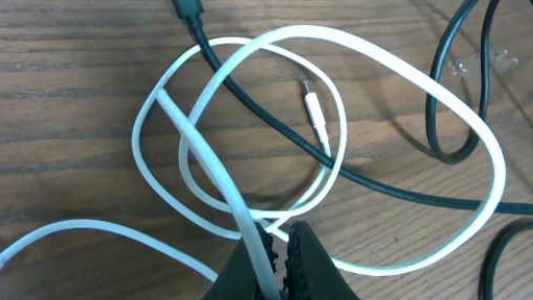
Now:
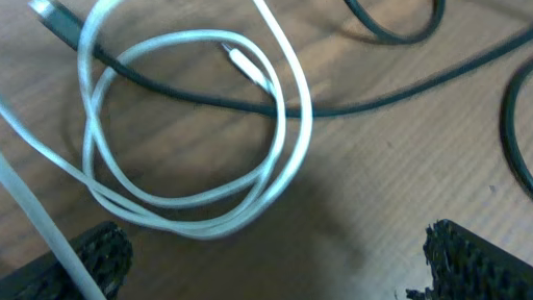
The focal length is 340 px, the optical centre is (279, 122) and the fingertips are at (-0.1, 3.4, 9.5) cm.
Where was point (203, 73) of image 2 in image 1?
[271, 97]
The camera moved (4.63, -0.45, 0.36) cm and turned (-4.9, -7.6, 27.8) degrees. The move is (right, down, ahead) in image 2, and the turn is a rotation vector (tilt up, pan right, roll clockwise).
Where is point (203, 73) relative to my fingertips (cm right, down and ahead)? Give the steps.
Same point in image 1: (271, 97)
Lens distortion: small
Without the rotation = (271, 97) rotated by (4.9, 7.6, -27.8) degrees = (297, 64)
Disparity in x = 297 - 203 = 94 px
Pixels from centre = 297 - 279 = 18 px
Depth = (focal length * move right - pixels from centre * move ahead) / disparity = (340 * 4.63 - 18 * 0.36) / 94 = (1574.2 - 6.48) / 94 = 1567.72 / 94 = 16.7 cm
Right of the camera = (x - centre x) * depth / focal length = (203 - 279) * 16.7 / 340 = -3.7 cm
Down from the camera = (y - centre y) * depth / focal length = (73 - 122) * 16.7 / 340 = -2.4 cm
Offset = (right, down, depth) - fingertips = (-3.7, -2.4, 16.7) - (-0.1, 3.4, 9.5) = (-3.6, -5.8, 7.2) cm
If I closed now, would that point be between the fingertips? no
